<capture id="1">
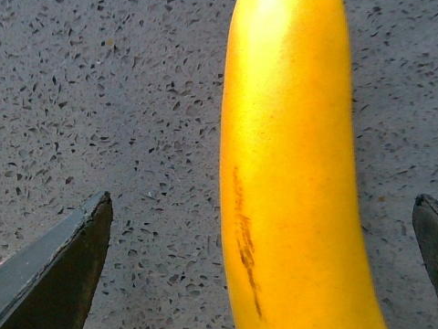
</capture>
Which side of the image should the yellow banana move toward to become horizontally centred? left
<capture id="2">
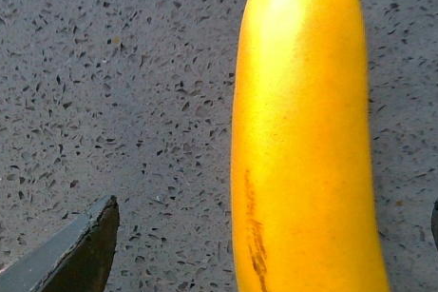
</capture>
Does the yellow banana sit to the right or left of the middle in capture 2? right
